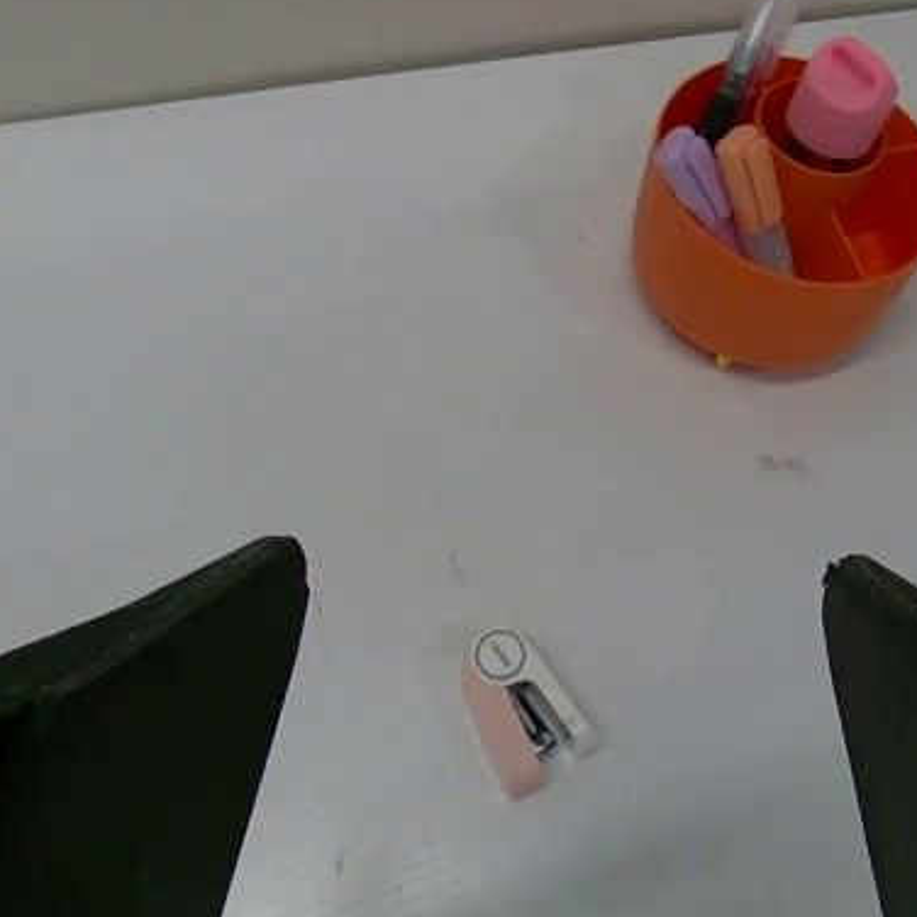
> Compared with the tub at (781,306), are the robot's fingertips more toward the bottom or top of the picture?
bottom
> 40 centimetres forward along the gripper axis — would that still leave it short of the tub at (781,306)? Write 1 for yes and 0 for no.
0
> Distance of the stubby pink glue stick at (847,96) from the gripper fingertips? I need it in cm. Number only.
33.0
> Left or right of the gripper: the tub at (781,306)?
right
